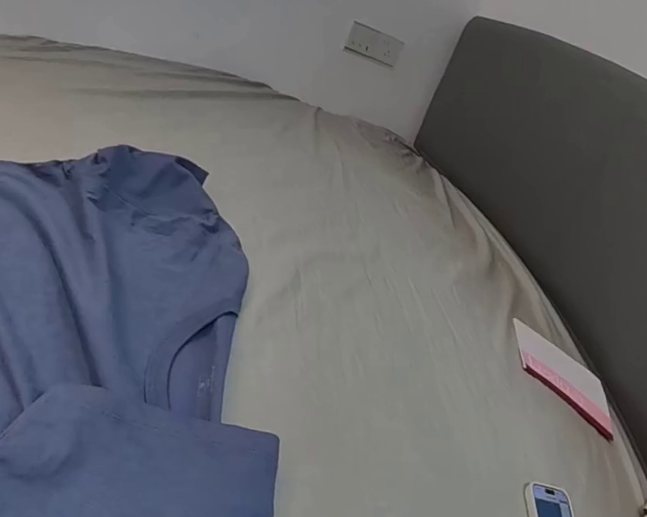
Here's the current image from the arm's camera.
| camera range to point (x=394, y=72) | 140.8 centimeters |
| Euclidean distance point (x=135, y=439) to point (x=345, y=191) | 62.9 centimeters |
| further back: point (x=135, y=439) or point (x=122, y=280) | point (x=122, y=280) |
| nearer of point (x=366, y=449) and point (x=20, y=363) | point (x=20, y=363) |
